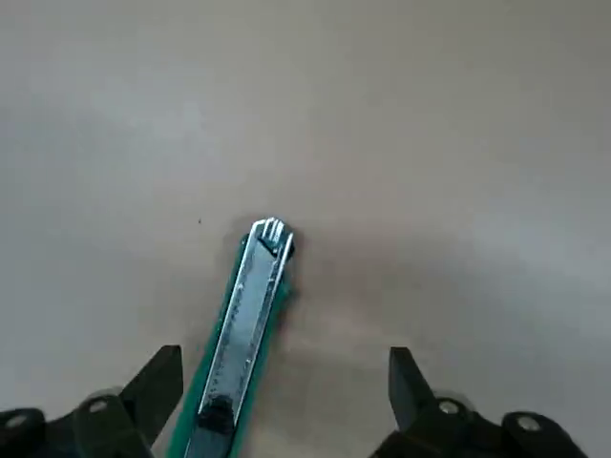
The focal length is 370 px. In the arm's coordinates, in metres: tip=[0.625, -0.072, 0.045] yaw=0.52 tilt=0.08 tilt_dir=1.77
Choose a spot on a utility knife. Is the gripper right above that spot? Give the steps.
Utility knife: pixel (244, 329)
Going straight down, the gripper lands at: (291, 325)
Error right in the picture ≈ -0.022 m
Error up in the picture ≈ 0.002 m
Picture right, in the arm's axes = (cos(yaw), sin(yaw)) = (cos(0.52), sin(0.52)) = (0.868, 0.497)
Picture up, in the arm's axes = (-sin(yaw), cos(yaw)) = (-0.497, 0.868)
Move = error right * picture right + error up * picture up = -0.022 * (0.868, 0.497) + 0.002 * (-0.497, 0.868) = (-0.020, -0.009) m
Target = tip + move = (0.625, -0.072) + (-0.020, -0.009) = (0.605, -0.081) m
Length of the move = sqrt((-0.020)^2 + (-0.009)^2) = 0.022 m
Lined up (within 0.02 m)? 0.022 >= 0.02, so no
